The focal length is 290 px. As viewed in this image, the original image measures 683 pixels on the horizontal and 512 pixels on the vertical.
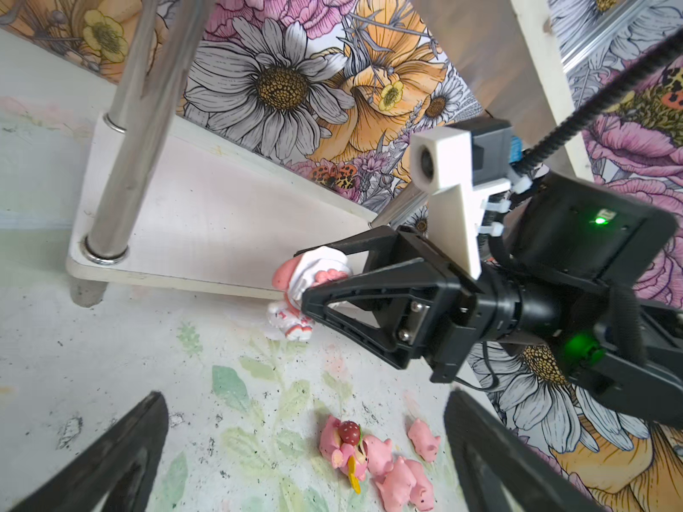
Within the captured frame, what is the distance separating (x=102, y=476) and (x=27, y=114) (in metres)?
0.41

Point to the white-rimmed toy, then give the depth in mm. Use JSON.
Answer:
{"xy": [299, 288], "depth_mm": 176}

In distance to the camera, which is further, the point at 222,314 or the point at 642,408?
the point at 222,314

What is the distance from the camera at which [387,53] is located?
1.913 feet

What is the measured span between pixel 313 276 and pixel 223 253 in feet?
0.47

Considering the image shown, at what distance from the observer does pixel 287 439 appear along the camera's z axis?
29.2 centimetres

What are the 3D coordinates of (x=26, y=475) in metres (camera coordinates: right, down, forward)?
(-0.190, 0.124, 0.156)

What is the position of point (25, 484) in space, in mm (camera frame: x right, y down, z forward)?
(-188, 128, 154)

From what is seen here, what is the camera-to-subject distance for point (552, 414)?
27.34 inches

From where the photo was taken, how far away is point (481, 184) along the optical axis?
174 millimetres

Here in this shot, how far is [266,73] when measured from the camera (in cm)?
51.9

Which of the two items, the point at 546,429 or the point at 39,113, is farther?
the point at 546,429

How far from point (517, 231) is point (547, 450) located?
2.283 feet

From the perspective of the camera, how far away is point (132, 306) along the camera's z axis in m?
0.25

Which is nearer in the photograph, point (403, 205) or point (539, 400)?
point (403, 205)

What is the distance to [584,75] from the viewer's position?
755 millimetres

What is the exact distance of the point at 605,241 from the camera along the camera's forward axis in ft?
0.63

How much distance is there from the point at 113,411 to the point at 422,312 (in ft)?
0.77
